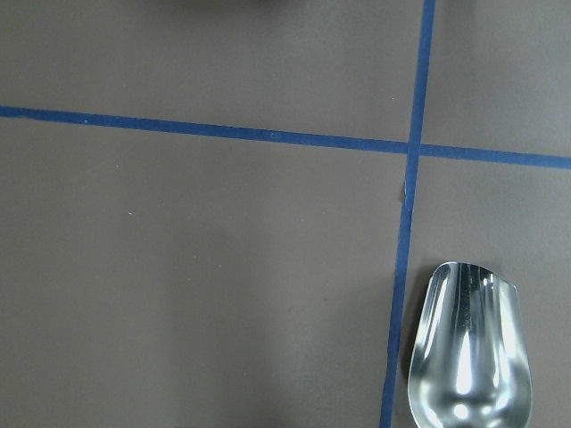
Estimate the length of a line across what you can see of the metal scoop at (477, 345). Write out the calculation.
Actual size ≈ 9.1 cm
Edges: (414, 345), (525, 345)
Size in the image = 525 − 414 = 111 px
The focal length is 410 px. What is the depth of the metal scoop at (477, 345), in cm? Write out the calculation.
Distance = focal length × actual size / size in the image = 410 × 9.1 / 111 = 33.6 cm
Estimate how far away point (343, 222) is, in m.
0.355
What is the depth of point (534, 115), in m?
0.349
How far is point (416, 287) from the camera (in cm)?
35.5
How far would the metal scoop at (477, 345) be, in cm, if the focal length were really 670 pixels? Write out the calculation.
Distance = focal length × actual size / size in the image = 670 × 9.1 / 111 = 54.9 cm
